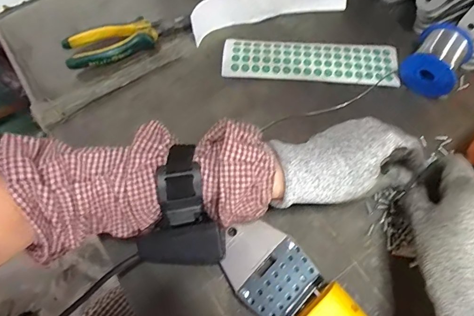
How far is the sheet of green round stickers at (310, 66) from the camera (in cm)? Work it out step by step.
Opposite edges: (222, 59), (397, 66)
True size ≈ 22.5 cm
Apparent size = √((397 − 222)² + (66 − 59)²) = 175 px
Focal length ≈ 370 px
Depth = focal length × true size / apparent size = 370 × 22.5 / 175 = 47.6 cm
